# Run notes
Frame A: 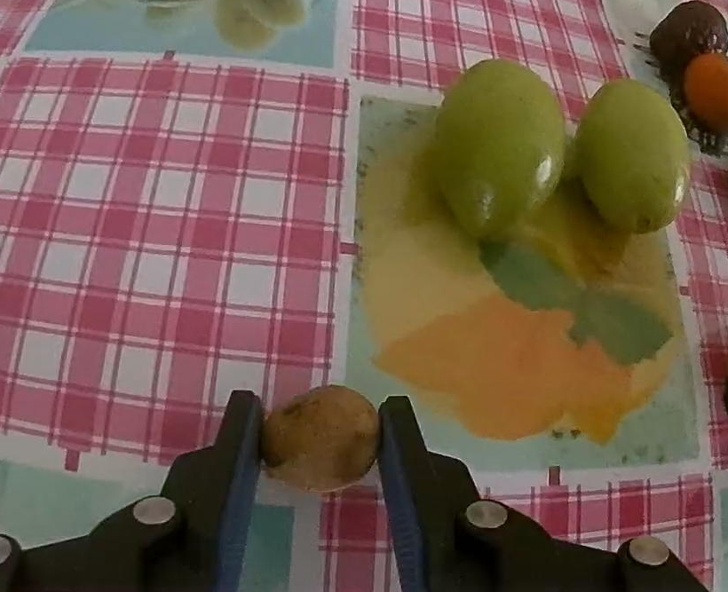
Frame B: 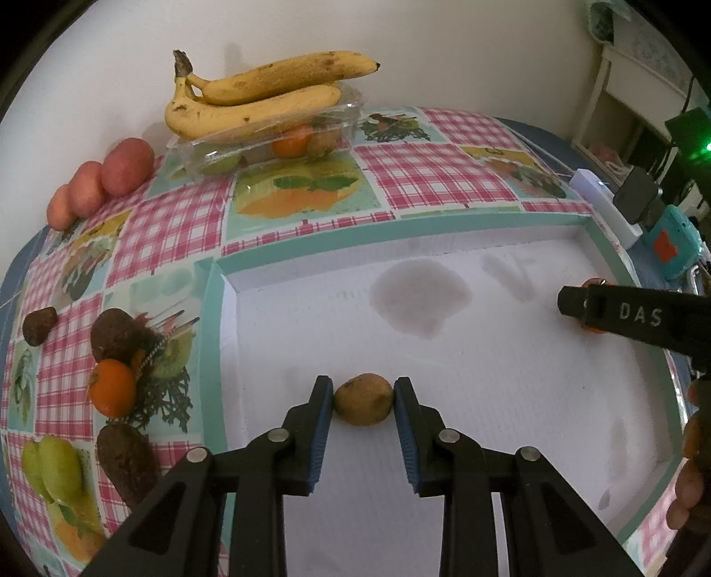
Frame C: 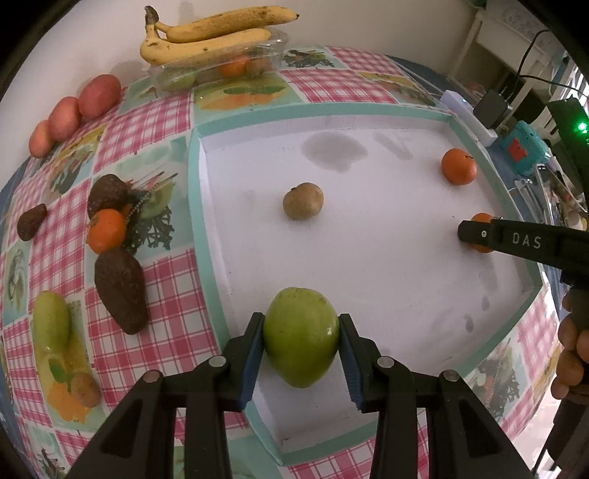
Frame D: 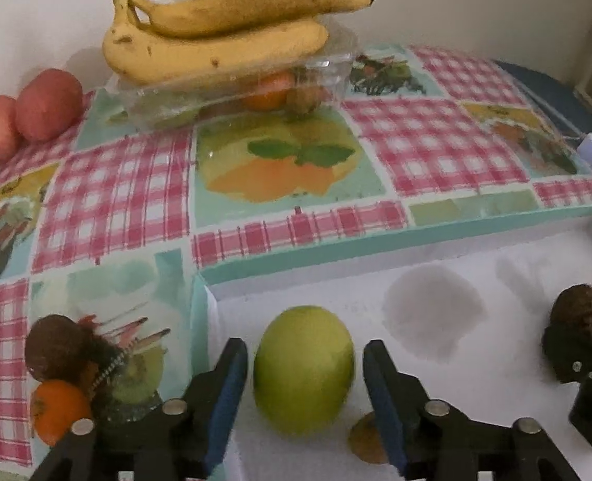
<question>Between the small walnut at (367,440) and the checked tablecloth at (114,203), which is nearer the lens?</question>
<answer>The small walnut.</answer>
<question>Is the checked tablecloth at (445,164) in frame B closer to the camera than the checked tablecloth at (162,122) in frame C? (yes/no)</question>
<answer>No.</answer>
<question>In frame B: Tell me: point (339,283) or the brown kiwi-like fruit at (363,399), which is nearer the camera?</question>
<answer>The brown kiwi-like fruit at (363,399).</answer>
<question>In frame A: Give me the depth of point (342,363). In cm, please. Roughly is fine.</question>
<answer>14 centimetres.</answer>
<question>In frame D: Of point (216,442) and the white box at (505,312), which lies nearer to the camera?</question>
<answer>Point (216,442).</answer>
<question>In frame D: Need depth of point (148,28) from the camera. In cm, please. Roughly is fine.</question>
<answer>19 centimetres.</answer>
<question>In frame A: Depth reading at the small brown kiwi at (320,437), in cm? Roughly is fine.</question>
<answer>11 centimetres.</answer>
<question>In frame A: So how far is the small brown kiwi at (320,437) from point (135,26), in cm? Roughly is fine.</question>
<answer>15 centimetres.</answer>
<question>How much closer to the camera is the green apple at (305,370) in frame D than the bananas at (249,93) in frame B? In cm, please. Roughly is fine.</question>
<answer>9 centimetres.</answer>
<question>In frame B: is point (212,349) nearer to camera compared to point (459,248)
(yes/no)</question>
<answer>Yes.</answer>
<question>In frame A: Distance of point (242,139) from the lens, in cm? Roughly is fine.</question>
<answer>16 centimetres.</answer>
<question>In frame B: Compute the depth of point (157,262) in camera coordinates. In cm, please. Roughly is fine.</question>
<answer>17 centimetres.</answer>
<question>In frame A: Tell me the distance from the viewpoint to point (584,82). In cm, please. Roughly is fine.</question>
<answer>20 centimetres.</answer>
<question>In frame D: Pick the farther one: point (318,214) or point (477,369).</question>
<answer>Point (318,214).</answer>
